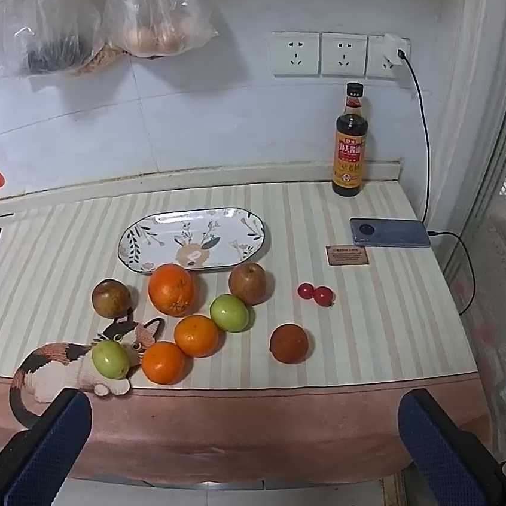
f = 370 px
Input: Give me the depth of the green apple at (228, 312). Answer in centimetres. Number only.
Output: 54.7
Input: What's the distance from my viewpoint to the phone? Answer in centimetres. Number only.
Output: 67.2
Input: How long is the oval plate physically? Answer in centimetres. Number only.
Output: 28.2
